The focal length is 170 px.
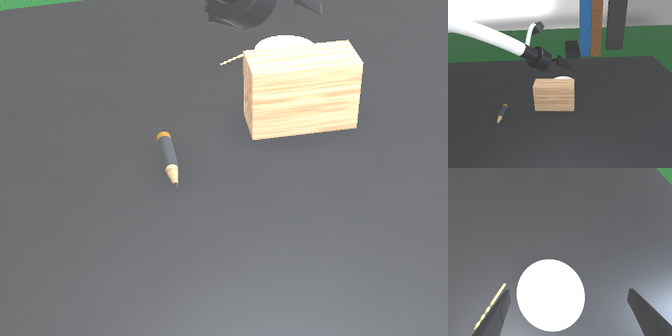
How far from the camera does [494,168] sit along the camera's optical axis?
26.6 centimetres

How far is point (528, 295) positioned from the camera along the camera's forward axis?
7.84 inches

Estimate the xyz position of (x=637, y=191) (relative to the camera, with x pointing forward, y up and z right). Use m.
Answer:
(0.382, 0.135, 0.174)

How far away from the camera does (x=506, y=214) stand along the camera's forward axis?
0.787ft

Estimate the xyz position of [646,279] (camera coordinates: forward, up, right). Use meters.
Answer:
(0.281, -0.046, 0.143)

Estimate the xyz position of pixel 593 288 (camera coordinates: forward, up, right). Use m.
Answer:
(0.239, -0.052, 0.047)

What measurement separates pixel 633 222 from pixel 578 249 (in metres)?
0.147

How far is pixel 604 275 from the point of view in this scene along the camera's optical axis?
255 mm

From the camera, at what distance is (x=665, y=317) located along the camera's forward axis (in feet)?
0.860

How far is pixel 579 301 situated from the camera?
0.681 ft

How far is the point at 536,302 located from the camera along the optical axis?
0.200m

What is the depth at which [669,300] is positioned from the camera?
27.9 centimetres

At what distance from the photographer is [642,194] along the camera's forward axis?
383mm

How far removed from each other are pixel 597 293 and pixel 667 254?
0.185m

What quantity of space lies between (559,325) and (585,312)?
4.8 cm

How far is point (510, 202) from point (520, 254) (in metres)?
0.085
